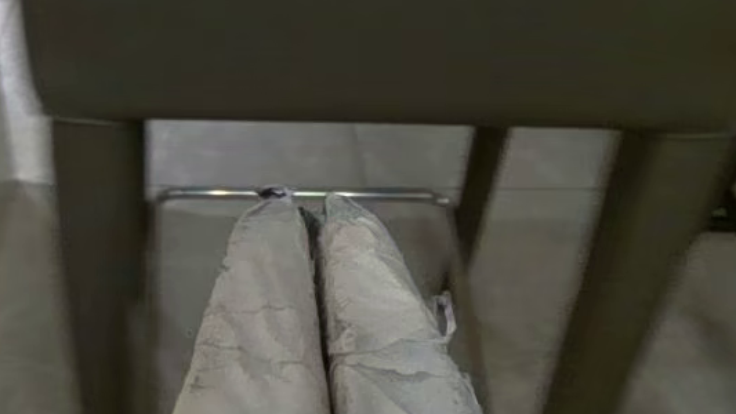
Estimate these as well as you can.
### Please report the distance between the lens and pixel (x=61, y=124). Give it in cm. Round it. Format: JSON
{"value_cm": 45}

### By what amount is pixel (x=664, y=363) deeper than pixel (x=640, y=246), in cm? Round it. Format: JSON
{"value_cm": 57}

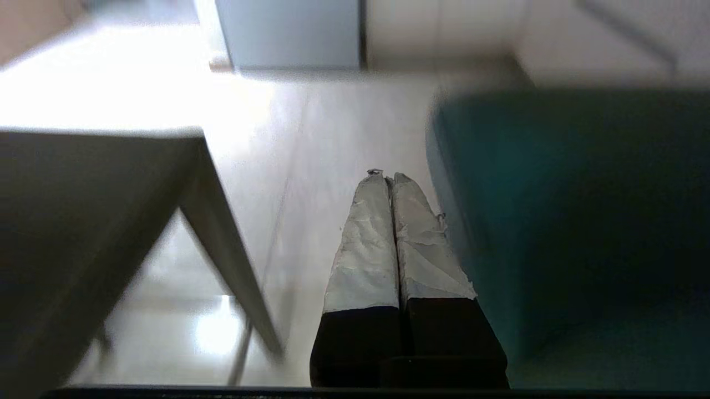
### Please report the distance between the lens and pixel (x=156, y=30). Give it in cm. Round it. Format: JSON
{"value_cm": 217}

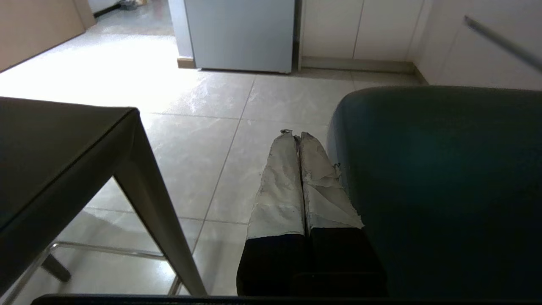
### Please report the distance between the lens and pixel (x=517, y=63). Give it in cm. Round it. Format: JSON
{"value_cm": 87}

